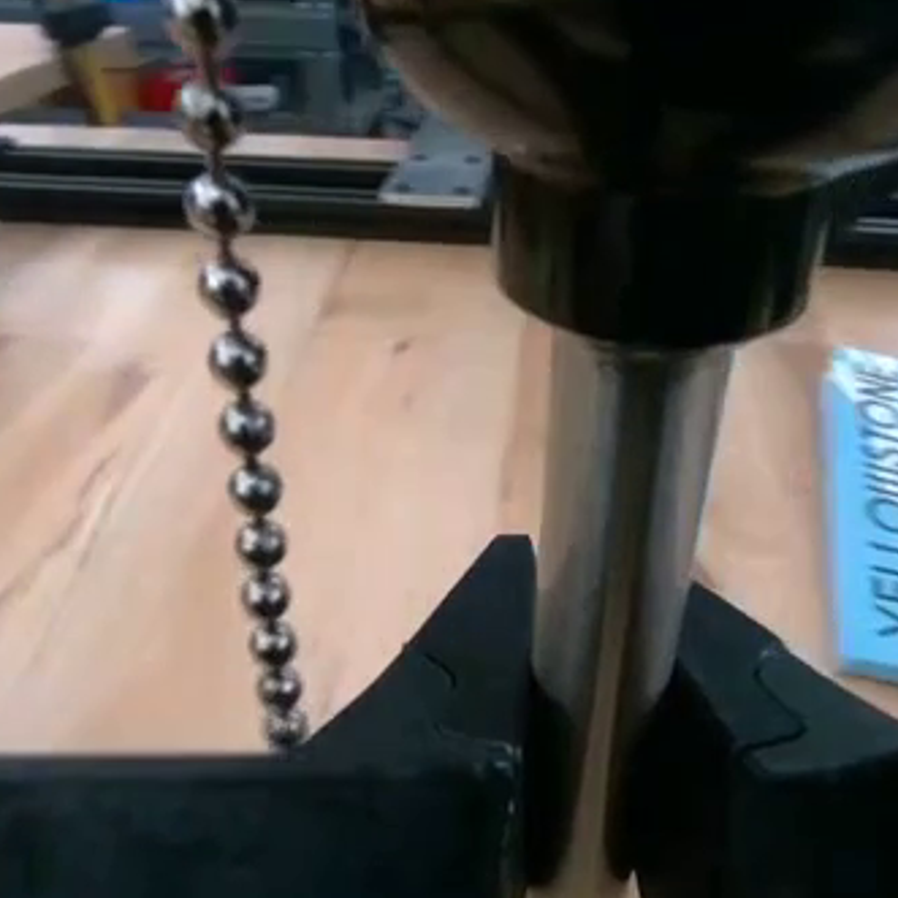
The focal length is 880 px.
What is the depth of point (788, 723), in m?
0.063
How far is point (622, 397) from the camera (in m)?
0.060
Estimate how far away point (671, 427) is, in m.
0.061
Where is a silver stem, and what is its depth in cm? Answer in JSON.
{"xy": [633, 427], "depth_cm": 6.1}
